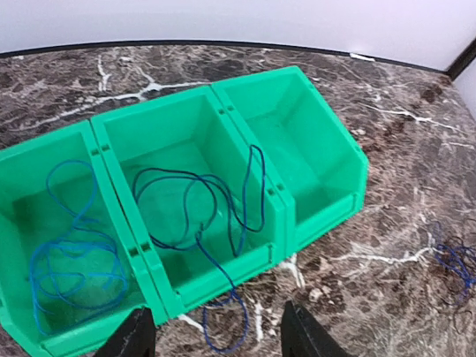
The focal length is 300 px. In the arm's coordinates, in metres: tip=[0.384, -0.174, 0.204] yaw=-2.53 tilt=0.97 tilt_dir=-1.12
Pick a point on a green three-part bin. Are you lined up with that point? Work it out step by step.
Green three-part bin: pixel (200, 130)
Going straight down, the gripper lands at: (172, 322)
Error right in the image ≈ 0.019 m
Error up in the image ≈ 0.193 m
Image right, in the arm's axes = (cos(yaw), sin(yaw)) = (cos(-2.53), sin(-2.53)) = (-0.819, -0.574)
Image up, in the arm's axes = (-sin(yaw), cos(yaw)) = (0.574, -0.819)
Move = error right * image right + error up * image up = 0.019 * (-0.819, -0.574) + 0.193 * (0.574, -0.819) = (0.095, -0.169) m
Target = tip + move = (0.384, -0.174) + (0.095, -0.169) = (0.479, -0.343) m
Distance to move = sqrt(0.095^2 + (-0.169)^2) = 0.194 m
Lined up (within 0.02 m)? 0.194 >= 0.02, so no
